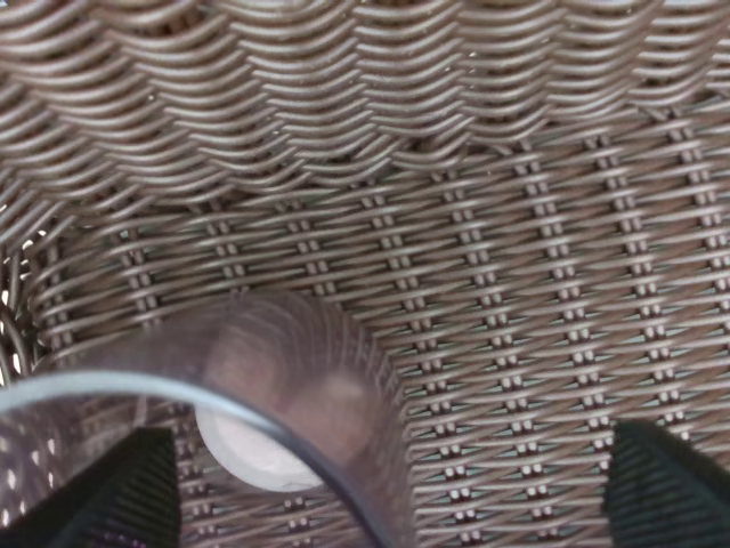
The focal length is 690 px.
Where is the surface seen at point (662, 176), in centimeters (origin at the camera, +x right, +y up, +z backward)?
(7.7, 2.7, -18.4)

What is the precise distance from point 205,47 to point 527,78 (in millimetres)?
73

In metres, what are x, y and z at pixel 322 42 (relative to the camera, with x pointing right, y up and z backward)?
(-0.009, 0.044, -0.131)

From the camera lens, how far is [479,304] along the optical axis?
18.5 centimetres

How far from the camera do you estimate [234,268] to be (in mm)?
183

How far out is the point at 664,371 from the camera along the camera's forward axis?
0.187 m

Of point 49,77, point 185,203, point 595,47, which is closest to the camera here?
point 49,77

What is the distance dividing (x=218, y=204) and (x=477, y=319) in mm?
75

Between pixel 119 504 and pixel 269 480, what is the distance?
0.289 feet

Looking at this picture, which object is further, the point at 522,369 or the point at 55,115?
the point at 522,369

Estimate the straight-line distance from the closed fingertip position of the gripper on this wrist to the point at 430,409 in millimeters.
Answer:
64

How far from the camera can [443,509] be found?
0.187 meters

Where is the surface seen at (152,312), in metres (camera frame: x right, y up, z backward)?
(-0.057, -0.009, -0.182)

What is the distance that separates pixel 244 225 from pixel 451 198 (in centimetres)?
5.5

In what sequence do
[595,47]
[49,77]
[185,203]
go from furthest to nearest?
1. [185,203]
2. [595,47]
3. [49,77]

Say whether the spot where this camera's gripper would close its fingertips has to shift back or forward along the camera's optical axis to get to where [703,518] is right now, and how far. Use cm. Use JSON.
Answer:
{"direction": "back", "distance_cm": 3.3}

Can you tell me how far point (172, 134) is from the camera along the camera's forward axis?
0.152 m

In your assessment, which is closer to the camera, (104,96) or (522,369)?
(104,96)

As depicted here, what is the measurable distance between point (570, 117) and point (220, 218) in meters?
0.094

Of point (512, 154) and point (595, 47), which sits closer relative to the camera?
point (595, 47)

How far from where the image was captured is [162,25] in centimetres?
11.8

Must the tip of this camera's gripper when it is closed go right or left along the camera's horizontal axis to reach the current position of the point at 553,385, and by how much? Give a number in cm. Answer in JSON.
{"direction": "right", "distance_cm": 4.6}

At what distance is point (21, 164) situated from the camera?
0.497 feet

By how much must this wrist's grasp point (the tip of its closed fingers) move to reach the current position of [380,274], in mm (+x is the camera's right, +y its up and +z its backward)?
(-1, 31, -60)

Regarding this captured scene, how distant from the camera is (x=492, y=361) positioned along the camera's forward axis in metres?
0.186

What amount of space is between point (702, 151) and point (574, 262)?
0.145 feet

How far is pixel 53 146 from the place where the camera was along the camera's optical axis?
14.8cm
